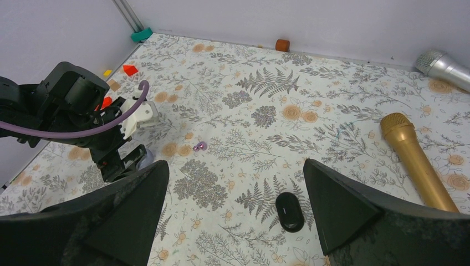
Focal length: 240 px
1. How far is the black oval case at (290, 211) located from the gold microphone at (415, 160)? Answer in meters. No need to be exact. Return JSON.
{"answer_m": 0.21}
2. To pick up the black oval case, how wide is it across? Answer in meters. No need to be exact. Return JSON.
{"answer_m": 0.04}
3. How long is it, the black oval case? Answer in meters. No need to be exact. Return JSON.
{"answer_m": 0.07}
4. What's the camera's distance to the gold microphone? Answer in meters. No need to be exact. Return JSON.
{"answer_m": 0.38}
